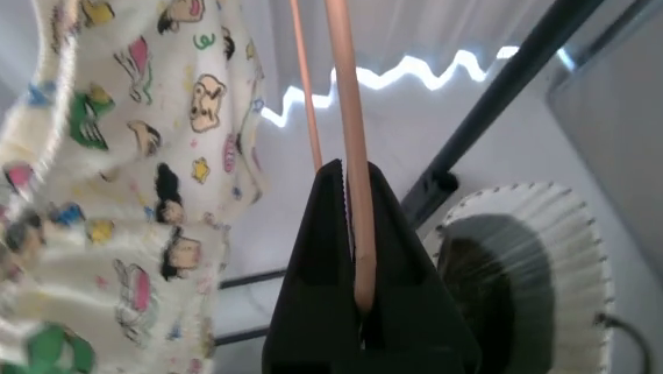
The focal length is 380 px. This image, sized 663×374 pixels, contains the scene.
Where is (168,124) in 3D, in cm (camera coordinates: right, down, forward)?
(-12.4, -4.8, 27.6)

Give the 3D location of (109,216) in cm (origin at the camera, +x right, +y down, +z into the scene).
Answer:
(-13.8, 1.8, 22.6)

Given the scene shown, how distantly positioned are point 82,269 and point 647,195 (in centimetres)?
146.1

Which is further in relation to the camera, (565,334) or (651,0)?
(651,0)

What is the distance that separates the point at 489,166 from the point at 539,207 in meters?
0.46

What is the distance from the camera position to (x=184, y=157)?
0.32 m

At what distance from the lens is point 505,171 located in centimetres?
126.6

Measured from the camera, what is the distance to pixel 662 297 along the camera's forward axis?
3.769 ft

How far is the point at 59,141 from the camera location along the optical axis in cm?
16.8

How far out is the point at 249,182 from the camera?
1.544 ft

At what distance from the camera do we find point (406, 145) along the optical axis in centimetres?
123.7

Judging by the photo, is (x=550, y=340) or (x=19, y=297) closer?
(x=19, y=297)

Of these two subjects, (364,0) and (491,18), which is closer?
(364,0)

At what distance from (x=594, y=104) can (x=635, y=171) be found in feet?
0.84

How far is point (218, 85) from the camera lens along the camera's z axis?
13.27 inches

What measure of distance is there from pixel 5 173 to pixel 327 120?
3.625 ft

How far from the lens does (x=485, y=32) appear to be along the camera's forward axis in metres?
1.23

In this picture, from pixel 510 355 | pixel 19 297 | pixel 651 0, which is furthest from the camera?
pixel 651 0

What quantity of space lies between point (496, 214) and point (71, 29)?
0.92m

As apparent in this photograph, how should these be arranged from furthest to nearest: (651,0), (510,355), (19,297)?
1. (651,0)
2. (510,355)
3. (19,297)

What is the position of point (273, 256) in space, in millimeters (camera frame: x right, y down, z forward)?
(-167, 200, 1080)

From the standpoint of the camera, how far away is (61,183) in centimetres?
18.2

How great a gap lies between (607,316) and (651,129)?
0.78 meters
